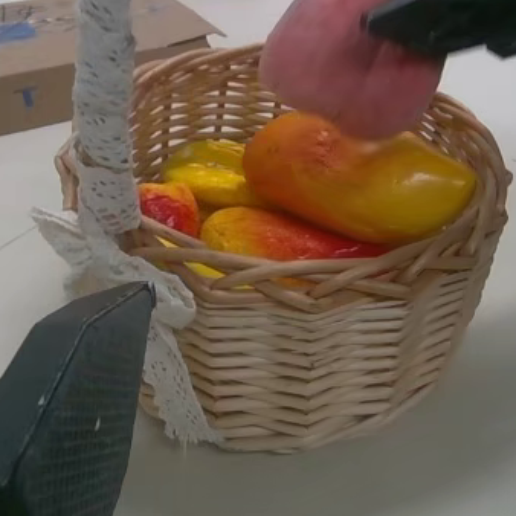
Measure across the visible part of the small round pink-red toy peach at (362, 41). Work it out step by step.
Real size ≈ 5.5 cm
Opposite edges: (288, 7), (439, 77)
Size in pixels = √((439 − 288)² + (77 − 7)²) = 166 px
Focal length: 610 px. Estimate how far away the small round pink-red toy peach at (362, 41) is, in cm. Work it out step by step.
Depth = focal length × real size / size in pixels = 610 × 5.5 / 166 = 20.2 cm
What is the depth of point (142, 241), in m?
0.19
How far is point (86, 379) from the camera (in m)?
0.07
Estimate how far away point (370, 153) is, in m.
0.26
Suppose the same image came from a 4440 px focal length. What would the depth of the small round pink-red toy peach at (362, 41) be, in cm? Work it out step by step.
Depth = focal length × real size / size in pixels = 4440 × 5.5 / 166 = 147.1 cm
